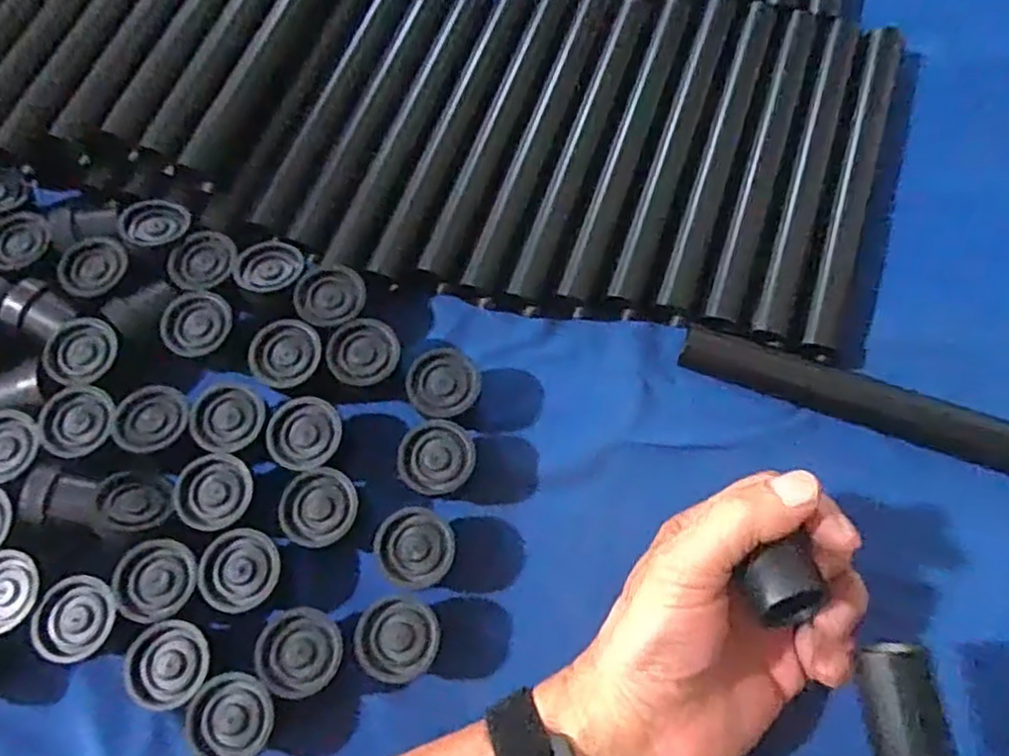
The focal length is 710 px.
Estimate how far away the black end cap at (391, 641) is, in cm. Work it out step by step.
Opposite edges: (352, 640), (440, 640)
True size ≈ 3.9 cm
Size in pixels = 440 − 352 = 88 px
Distance = focal length × true size / size in pixels = 710 × 3.9 / 88 = 31.5 cm
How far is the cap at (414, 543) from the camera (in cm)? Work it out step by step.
Opposite edges: (414, 506), (414, 590)
True size ≈ 3.9 cm
Size in pixels = 590 − 506 = 84 px
Distance = focal length × true size / size in pixels = 710 × 3.9 / 84 = 33.0 cm
